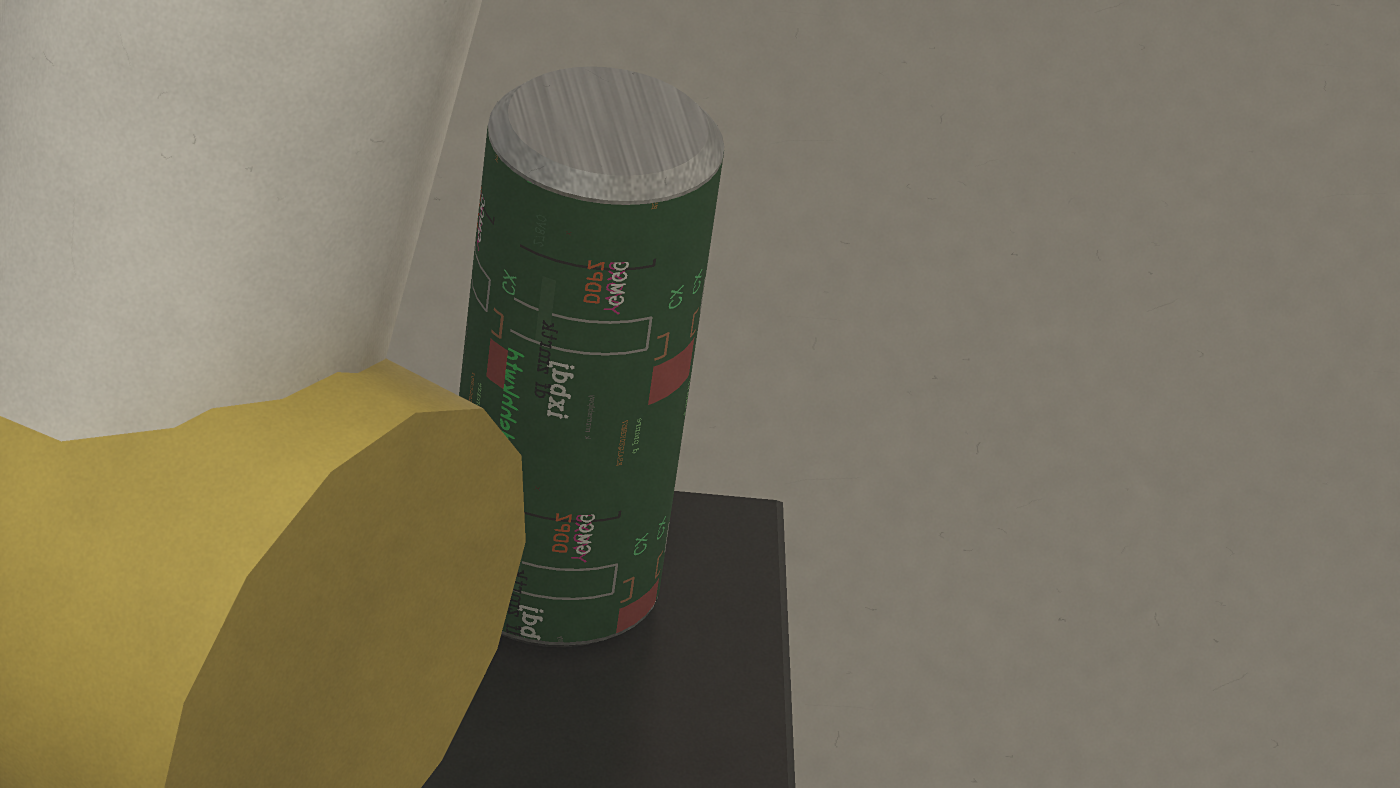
Is the can located at x=590, y=331 more in the foreground than point x=1169, y=263? Write 1 for yes and 0 for no. Answer: 1
Does point x=111, y=777 or point x=774, y=150 sit farther from the camera? Answer: Point x=774, y=150
how far away is point x=451, y=397 from the camera in this shot
Give it in metres. Answer: 0.69 metres
Please report the distance between the lens and point x=754, y=271. Give it in metres. Answer: 2.51 metres
